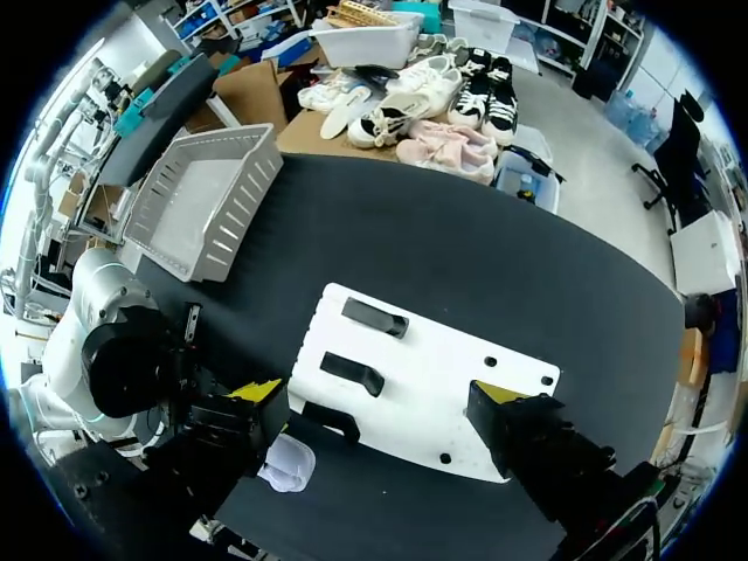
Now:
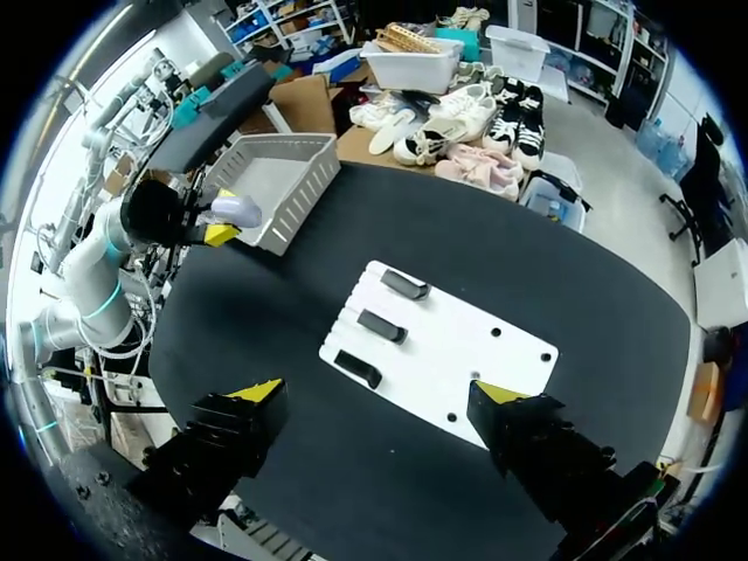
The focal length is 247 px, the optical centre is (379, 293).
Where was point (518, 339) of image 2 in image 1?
[515, 365]
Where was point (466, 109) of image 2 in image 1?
[429, 82]
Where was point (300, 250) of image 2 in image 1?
[246, 272]
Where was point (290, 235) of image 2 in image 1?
[230, 256]
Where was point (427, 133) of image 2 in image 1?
[385, 111]
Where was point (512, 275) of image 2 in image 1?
[505, 285]
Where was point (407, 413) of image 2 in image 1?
[395, 457]
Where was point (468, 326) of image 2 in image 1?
[455, 357]
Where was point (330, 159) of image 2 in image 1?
[268, 155]
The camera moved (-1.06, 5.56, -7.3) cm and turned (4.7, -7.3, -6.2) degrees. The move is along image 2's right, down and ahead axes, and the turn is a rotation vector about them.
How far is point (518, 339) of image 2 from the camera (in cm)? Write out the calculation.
Same point in image 1: (515, 365)
Lens distortion: too large to triangulate
Depth: about 28.0 cm
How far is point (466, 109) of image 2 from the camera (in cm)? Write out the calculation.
Same point in image 1: (429, 82)
Lens distortion: too large to triangulate
Depth: about 64.0 cm
